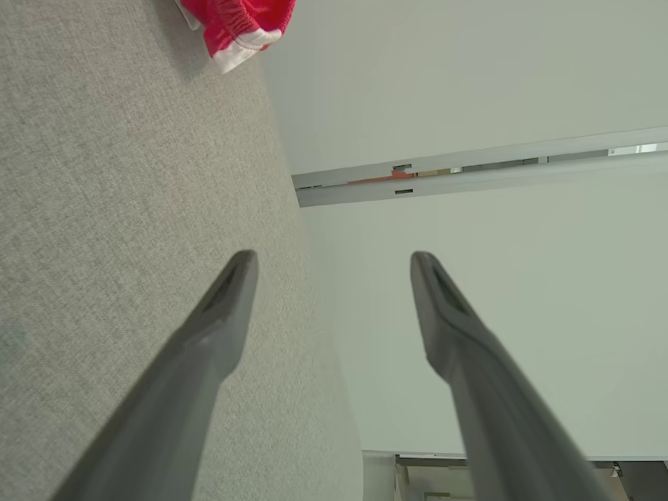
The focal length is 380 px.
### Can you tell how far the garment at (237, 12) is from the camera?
About 7.6 inches from the camera.

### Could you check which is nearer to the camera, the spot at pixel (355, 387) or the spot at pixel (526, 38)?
Closer: the spot at pixel (526, 38)

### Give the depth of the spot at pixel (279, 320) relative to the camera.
13.7 inches, roughly.

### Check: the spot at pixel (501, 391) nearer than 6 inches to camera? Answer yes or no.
Yes.

